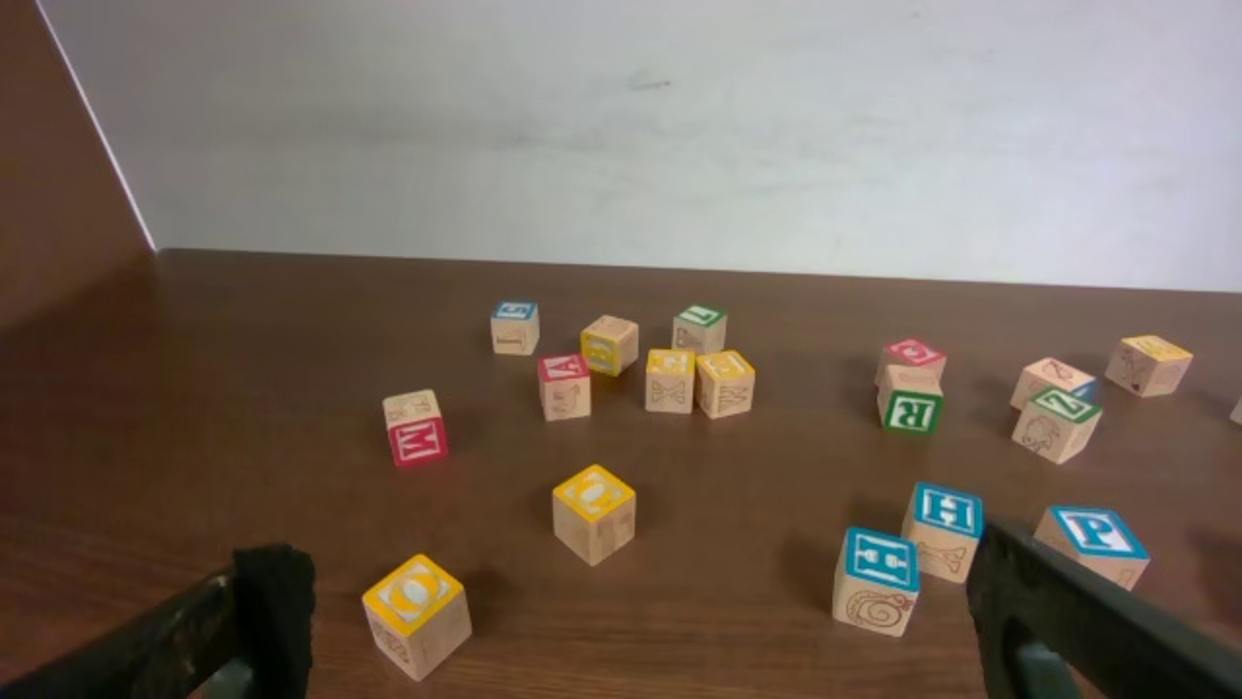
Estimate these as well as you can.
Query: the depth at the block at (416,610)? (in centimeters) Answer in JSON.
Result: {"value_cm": 25.1}
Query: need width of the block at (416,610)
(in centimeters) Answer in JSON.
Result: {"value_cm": 4.1}
